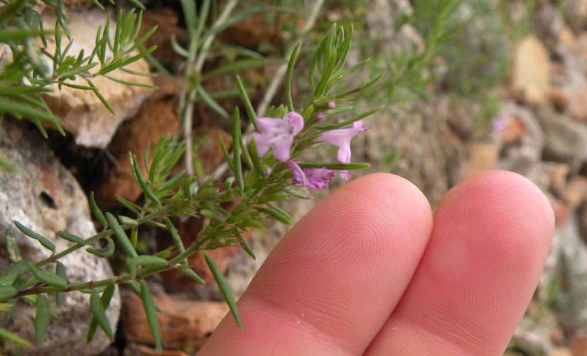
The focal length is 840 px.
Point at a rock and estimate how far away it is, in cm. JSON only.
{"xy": [86, 101], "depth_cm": 16.2}
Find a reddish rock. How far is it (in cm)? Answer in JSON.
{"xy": [138, 142], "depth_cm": 18.2}
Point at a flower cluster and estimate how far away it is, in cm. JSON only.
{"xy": [285, 141], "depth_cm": 12.2}
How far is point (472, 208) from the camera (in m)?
0.163
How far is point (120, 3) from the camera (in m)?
0.181
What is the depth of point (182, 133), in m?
0.194
